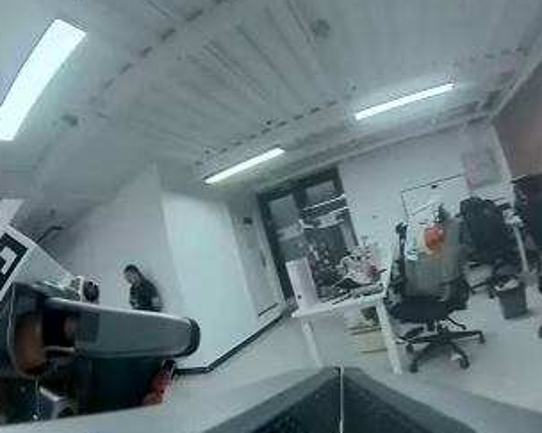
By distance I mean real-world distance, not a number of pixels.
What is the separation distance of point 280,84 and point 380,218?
279.8 centimetres

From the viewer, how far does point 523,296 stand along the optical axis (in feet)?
5.194

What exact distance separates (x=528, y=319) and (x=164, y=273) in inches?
158.08

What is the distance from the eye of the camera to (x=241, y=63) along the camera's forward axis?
2.328m

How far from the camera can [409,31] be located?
2.085 meters

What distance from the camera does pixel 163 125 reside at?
2962 mm

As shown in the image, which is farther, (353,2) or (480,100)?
(480,100)

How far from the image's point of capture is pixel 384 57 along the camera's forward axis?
2482 millimetres

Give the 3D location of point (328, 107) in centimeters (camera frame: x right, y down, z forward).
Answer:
(69.3, -141.1, 331.6)

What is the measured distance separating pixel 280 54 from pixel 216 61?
22.20 inches

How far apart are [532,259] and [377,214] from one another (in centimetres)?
262.4

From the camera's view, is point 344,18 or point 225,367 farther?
point 225,367

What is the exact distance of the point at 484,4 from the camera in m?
1.635

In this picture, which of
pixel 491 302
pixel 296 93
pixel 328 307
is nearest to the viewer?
pixel 328 307

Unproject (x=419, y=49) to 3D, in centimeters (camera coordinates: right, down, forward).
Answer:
(146.3, -184.2, 234.4)

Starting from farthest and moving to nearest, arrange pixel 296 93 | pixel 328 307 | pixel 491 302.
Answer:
pixel 296 93 > pixel 491 302 > pixel 328 307

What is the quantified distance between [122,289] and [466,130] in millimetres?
6092

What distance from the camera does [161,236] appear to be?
3.540 meters

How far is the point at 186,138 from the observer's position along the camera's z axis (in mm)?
3348

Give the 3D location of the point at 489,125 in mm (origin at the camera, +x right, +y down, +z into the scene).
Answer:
(3643, -1702, 3574)

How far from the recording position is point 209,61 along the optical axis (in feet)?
7.294

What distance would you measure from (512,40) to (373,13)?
1902 mm

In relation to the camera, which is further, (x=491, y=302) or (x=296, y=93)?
(x=296, y=93)
